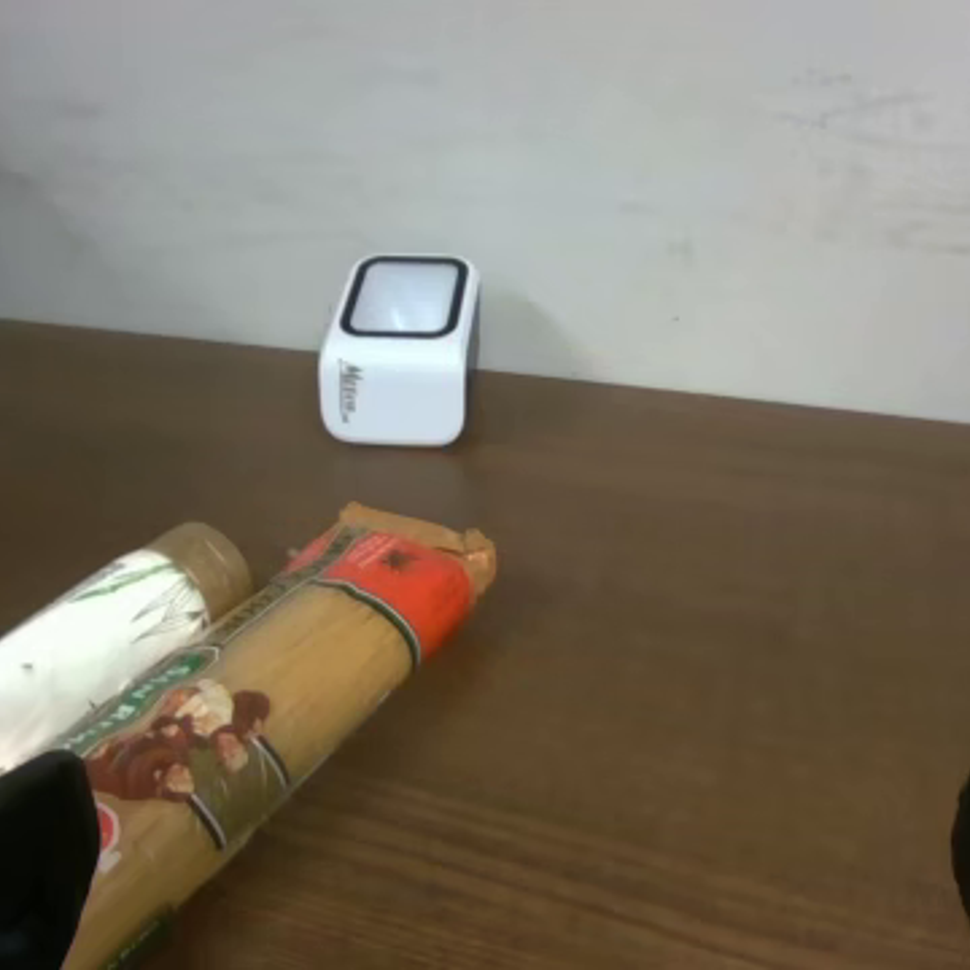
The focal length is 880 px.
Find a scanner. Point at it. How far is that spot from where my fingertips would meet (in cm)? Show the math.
Where the fingertips would meet: at (518, 802), depth ~ 9.5 cm
Scanner: at (400, 348), depth ~ 55.7 cm
Ahead = object depth - fingertip depth = 55.7 - 9.5 = 46.2 cm
Right of the fingertips ~ -7.6 cm
Down from the fingertips ~ -11.9 cm
Straight-line distance = sqrt(ahead**2 + right**2 + down**2) = sqrt(46.2**2 + (-7.6)**2 + (-11.9)**2) = 48.3 cm
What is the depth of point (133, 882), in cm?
25.2
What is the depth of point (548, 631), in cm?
40.6
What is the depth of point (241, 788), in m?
0.285
